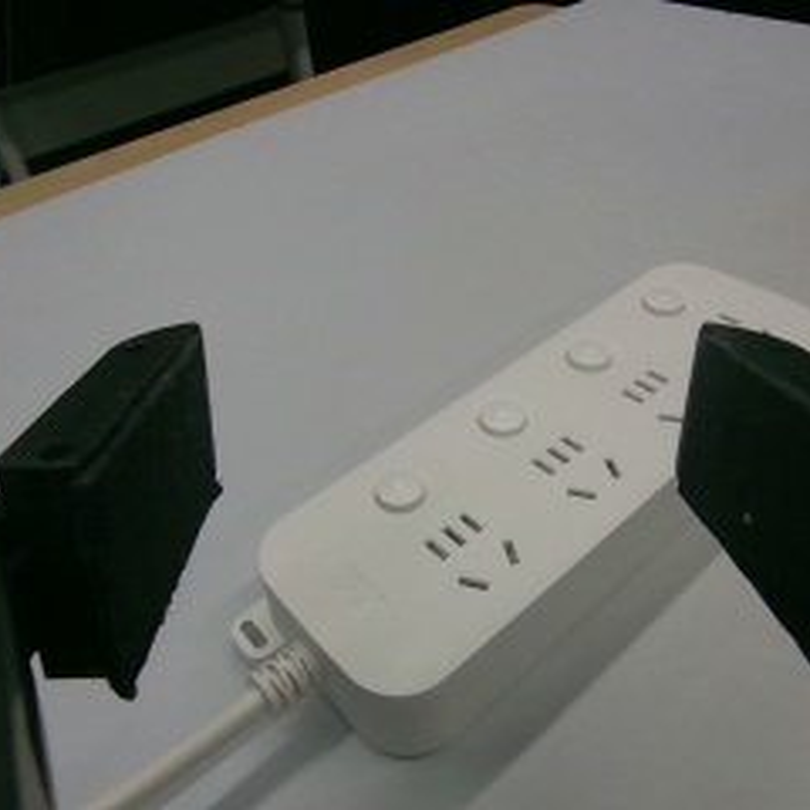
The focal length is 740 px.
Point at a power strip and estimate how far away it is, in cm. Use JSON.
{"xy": [453, 551], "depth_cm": 20.1}
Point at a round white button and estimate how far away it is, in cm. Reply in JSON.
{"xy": [501, 416], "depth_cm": 23.5}
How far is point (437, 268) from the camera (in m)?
0.364
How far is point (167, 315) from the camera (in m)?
0.357
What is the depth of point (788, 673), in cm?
19.3
